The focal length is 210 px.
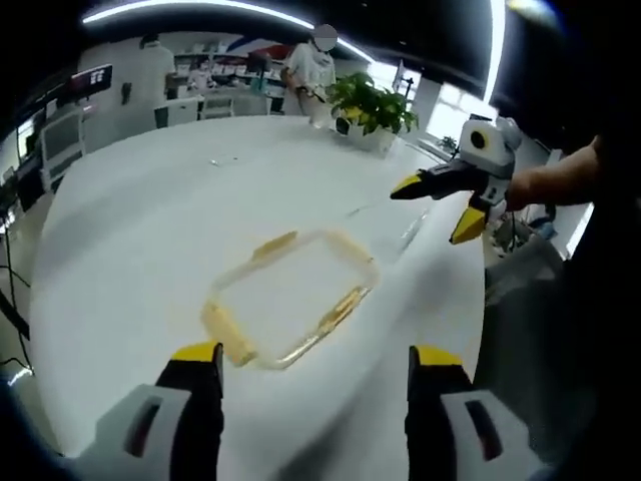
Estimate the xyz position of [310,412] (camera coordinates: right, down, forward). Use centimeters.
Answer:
(-0.5, 13.1, 13.2)

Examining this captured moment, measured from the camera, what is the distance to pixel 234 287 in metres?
0.204

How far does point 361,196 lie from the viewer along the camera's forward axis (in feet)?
1.398

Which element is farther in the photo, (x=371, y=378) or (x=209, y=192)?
(x=209, y=192)

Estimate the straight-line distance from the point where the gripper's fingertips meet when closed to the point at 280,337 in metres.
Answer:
0.068

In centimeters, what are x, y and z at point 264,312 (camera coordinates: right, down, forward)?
(-5.0, 6.1, 19.2)

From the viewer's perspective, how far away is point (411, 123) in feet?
2.332

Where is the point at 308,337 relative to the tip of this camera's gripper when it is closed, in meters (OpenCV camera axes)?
(-0.006, 0.031, 0.060)

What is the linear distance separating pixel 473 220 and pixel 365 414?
206 millimetres

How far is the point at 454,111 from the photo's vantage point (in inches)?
146.81

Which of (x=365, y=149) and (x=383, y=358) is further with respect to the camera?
(x=365, y=149)

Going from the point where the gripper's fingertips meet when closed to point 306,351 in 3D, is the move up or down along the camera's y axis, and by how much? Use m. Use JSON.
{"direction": "down", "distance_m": 0.041}

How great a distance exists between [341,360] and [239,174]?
0.372 m

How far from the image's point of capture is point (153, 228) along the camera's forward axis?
23.0cm

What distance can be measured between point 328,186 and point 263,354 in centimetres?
34.7

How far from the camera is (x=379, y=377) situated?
165mm

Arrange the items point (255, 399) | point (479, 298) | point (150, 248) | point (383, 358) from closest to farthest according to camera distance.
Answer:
point (255, 399), point (383, 358), point (150, 248), point (479, 298)

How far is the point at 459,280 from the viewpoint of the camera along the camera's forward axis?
0.302m

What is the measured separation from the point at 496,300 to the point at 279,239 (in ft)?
1.378

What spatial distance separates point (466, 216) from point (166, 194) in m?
0.431

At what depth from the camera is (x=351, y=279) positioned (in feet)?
0.817

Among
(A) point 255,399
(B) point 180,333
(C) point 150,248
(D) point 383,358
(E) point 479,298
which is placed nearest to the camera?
(A) point 255,399

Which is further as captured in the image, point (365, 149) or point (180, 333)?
point (365, 149)

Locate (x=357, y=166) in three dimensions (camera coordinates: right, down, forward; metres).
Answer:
(0.114, -0.237, 0.577)

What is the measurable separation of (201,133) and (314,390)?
78.6 cm

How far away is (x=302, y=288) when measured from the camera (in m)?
0.224

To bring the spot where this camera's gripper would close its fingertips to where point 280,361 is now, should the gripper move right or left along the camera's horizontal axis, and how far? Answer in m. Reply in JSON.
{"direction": "left", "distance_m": 0.029}
